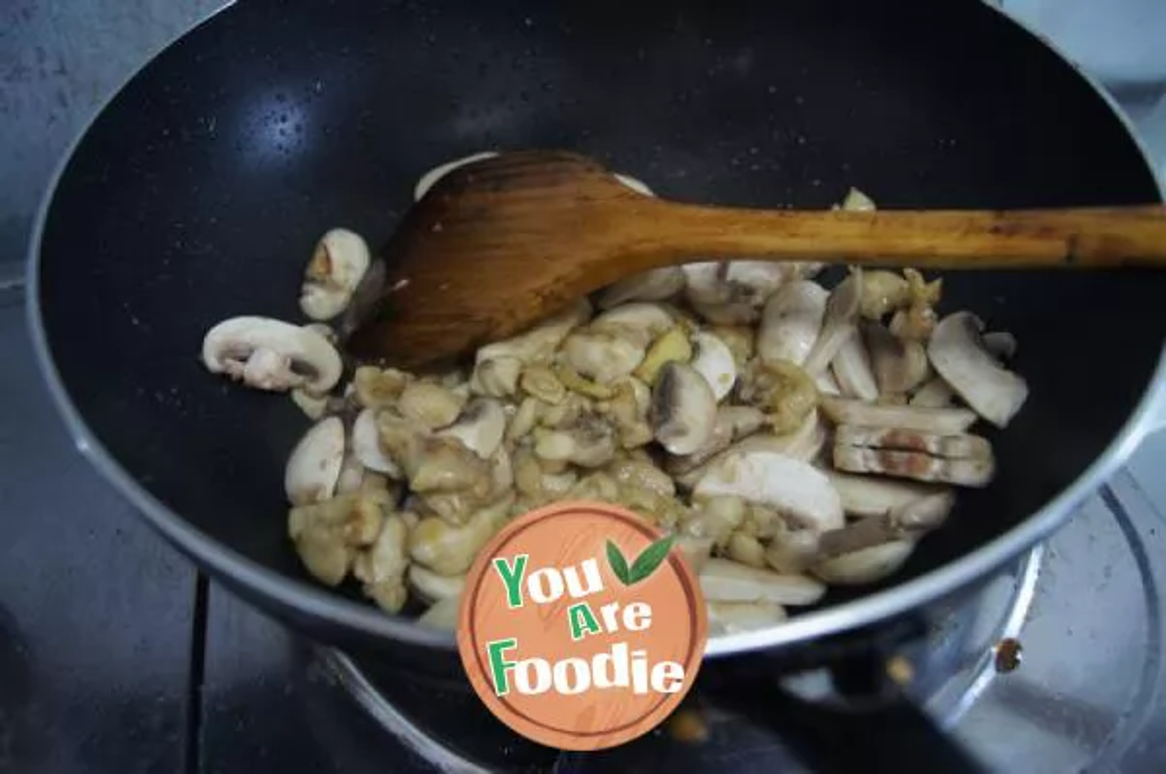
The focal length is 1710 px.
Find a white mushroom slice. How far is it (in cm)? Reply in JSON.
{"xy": [896, 417], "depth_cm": 44.3}
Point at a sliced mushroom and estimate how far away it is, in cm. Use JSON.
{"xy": [916, 465], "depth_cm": 42.7}
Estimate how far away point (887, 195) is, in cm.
49.4
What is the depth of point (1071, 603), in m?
0.443
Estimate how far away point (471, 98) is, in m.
0.510
